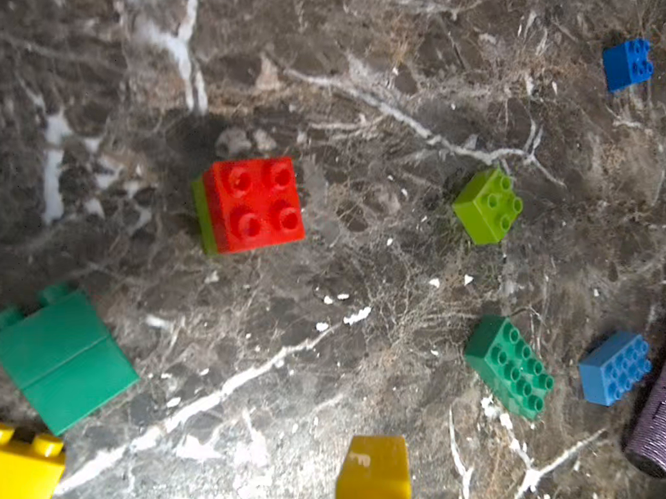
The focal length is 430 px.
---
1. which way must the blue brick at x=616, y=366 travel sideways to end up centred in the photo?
left
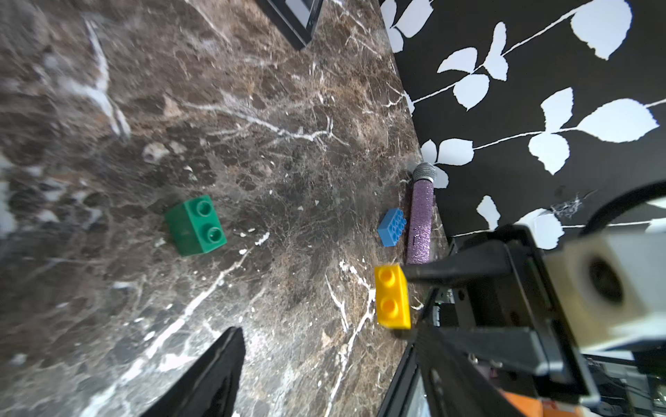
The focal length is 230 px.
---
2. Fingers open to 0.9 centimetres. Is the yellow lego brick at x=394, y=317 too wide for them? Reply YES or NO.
YES
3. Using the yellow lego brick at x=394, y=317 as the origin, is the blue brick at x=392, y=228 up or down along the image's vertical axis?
up
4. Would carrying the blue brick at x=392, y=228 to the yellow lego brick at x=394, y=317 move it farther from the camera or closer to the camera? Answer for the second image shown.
closer
